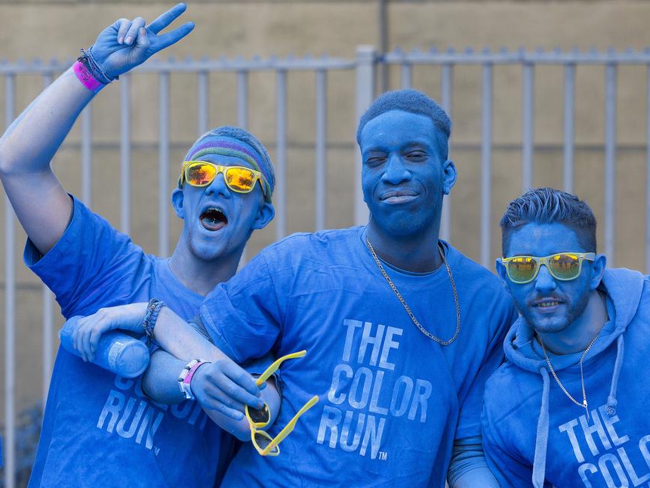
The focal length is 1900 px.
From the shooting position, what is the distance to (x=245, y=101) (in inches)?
338

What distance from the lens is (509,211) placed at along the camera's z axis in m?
4.96

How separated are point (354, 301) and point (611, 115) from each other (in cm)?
346

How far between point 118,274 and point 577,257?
138cm

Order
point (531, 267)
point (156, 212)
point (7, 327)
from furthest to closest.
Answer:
point (156, 212)
point (7, 327)
point (531, 267)

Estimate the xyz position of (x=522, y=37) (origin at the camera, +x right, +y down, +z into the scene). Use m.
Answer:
(1.13, -1.18, 10.86)

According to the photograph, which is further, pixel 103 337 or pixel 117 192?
pixel 117 192

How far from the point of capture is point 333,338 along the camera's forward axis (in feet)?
16.5

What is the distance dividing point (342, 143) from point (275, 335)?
19.5ft

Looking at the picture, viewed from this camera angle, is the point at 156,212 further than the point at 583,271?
Yes

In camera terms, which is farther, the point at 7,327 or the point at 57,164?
the point at 57,164

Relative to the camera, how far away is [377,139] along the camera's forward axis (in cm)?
499

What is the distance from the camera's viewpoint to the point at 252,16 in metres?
11.2

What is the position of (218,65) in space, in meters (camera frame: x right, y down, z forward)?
(-0.48, -0.80, 8.49)

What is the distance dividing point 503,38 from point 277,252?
596 cm

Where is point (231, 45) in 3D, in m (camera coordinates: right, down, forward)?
(-0.55, -1.17, 11.22)

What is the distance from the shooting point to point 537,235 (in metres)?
4.77

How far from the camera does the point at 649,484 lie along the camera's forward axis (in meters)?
4.72

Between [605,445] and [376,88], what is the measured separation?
4035 mm

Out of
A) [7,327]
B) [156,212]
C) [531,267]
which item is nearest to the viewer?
[531,267]

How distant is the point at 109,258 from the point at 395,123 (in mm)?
973

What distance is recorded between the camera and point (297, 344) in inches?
200

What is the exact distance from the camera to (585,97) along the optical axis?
10687 mm
